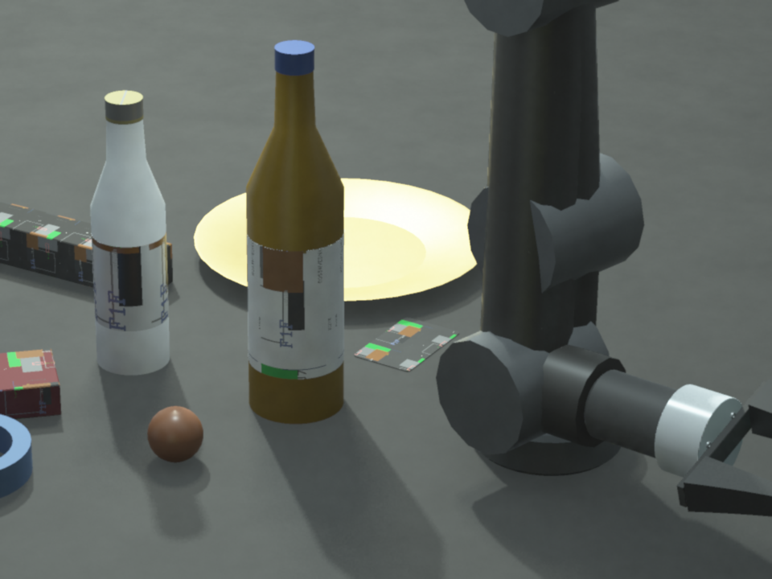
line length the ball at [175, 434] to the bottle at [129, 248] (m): 0.18
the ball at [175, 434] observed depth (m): 1.90
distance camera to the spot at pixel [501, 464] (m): 1.92
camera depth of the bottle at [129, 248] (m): 2.00
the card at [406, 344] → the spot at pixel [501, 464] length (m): 0.22
